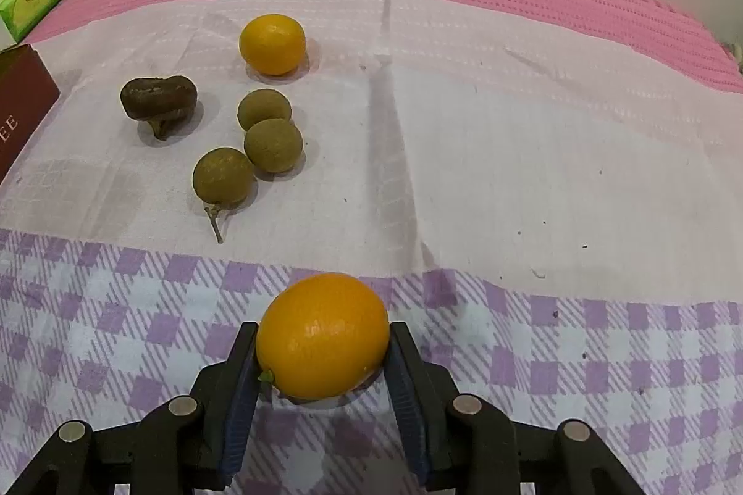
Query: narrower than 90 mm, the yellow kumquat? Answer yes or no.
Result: yes
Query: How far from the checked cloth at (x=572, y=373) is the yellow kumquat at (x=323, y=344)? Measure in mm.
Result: roughly 98 mm
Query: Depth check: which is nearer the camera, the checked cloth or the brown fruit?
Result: the checked cloth
